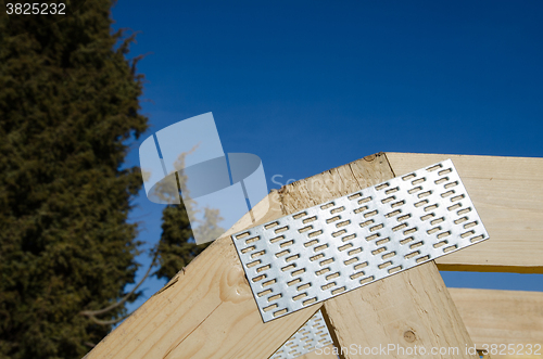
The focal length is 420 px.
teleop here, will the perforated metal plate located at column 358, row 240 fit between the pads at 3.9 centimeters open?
No
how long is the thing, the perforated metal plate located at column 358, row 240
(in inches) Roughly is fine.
Maybe 8 inches.
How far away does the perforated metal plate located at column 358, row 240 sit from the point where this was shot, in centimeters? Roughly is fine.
About 35 centimeters from the camera.
